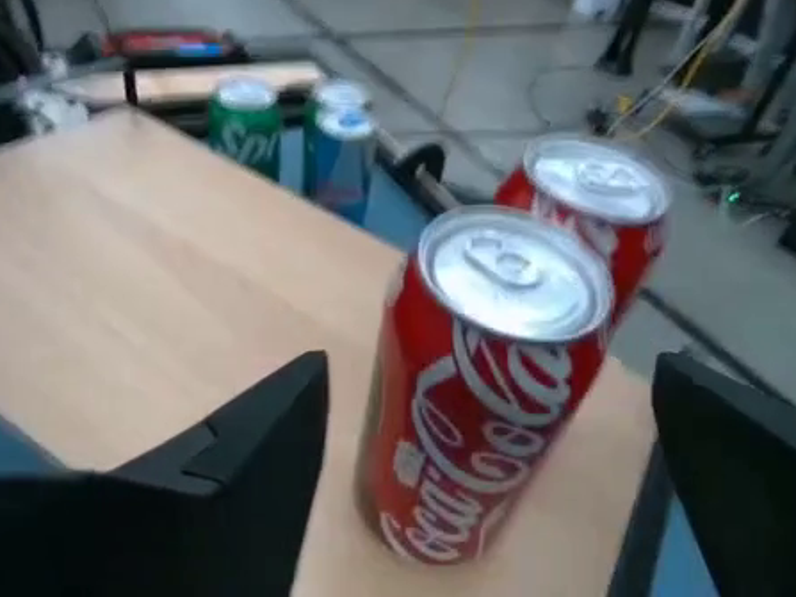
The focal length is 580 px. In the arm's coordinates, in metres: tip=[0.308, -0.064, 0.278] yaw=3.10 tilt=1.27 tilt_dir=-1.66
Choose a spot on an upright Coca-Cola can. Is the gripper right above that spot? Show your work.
Upright Coca-Cola can: at (478, 385)
Where the gripper would land: below the image
Error right in the image ≈ 0.003 m
Error up in the image ≈ 0.021 m
Image right, in the arm's axes = (cos(yaw), sin(yaw)) = (cos(3.10), sin(3.10)) = (-0.999, 0.042)
Image up, in the arm's axes = (-sin(yaw), cos(yaw)) = (-0.042, -0.999)
Move = error right × image right + error up × image up = 0.003 × (-0.999, 0.042) + 0.021 × (-0.042, -0.999) = (-0.004, -0.021) m
Goal = tip + move = (0.308, -0.064) + (-0.004, -0.021) = (0.304, -0.085) m
Length of the move = √((-0.004)² + (-0.021)²) = 0.021 m
Lined up (within 0.02 m)? 0.021 ≥ 0.02, so no
